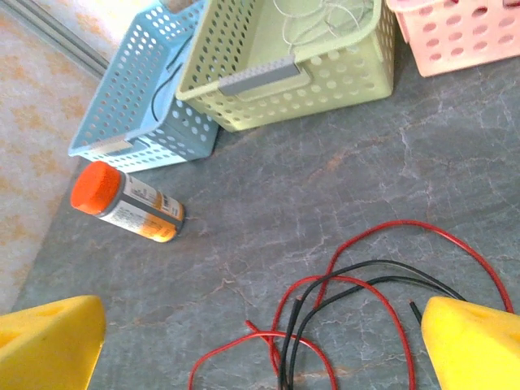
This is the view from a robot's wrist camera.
Question: Estimate the camera's range to the small bottle at <107, 194>. I need it in inches.
Answer: 11.7

Question: Measure the width of the small bottle at <107, 194> from the image. I need it in inches.
Answer: 2.0

Question: Which sits in front relative to the camera, the pink basket at <452, 34> or the green basket at <242, 79>?
Answer: pink basket

Question: Tell me the distance between the camera and the blue basket at <136, 68>. I need it in inches.
Answer: 21.0

Question: Can you estimate how far the pink basket at <452, 34> is from the green basket at <242, 79> (inches)?
Answer: 6.4

